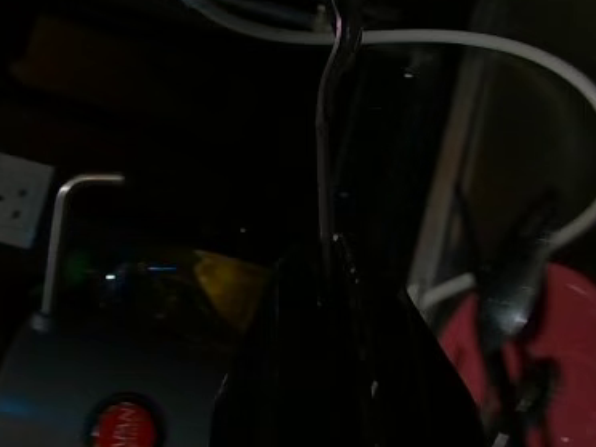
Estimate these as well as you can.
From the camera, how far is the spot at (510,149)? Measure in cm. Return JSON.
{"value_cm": 51.2}

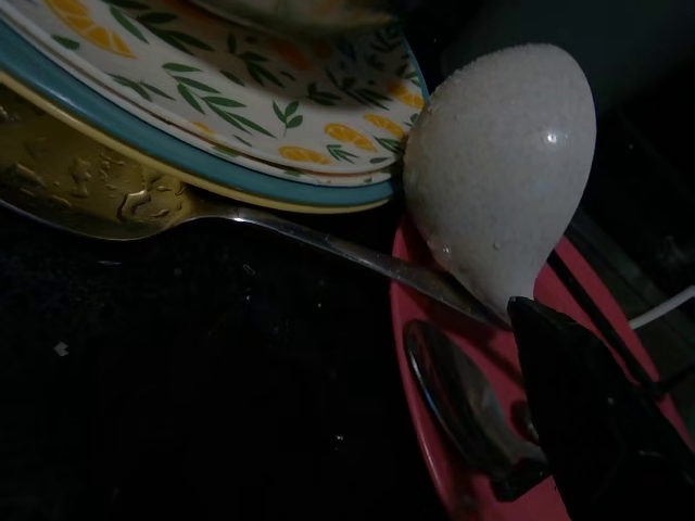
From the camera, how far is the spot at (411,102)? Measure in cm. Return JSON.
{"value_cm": 18.8}

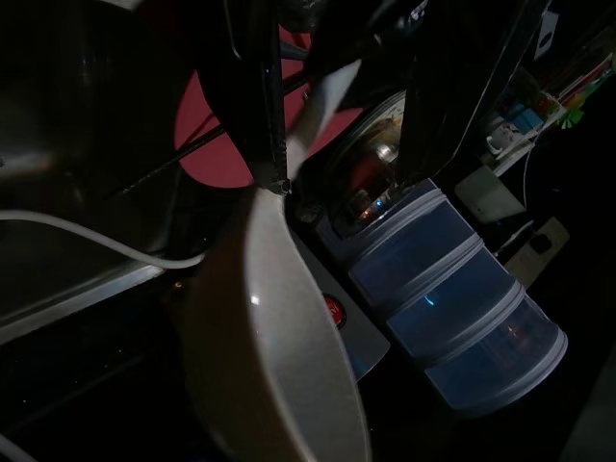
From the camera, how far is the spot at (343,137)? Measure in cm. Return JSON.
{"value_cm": 44.9}

